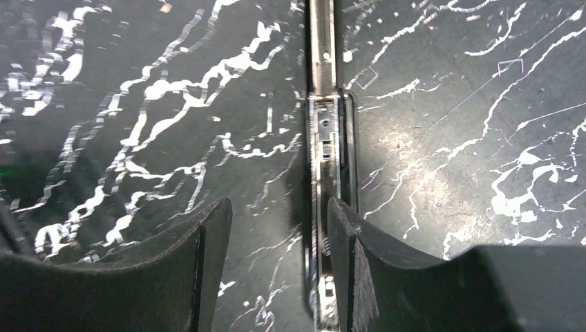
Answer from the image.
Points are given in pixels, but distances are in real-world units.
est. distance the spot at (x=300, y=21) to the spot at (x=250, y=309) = 20.7 centimeters
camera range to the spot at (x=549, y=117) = 17.0 centimeters
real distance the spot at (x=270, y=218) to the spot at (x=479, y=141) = 14.2 centimeters
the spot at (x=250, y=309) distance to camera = 21.8 centimeters
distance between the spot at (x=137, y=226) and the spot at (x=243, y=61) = 15.6 centimeters
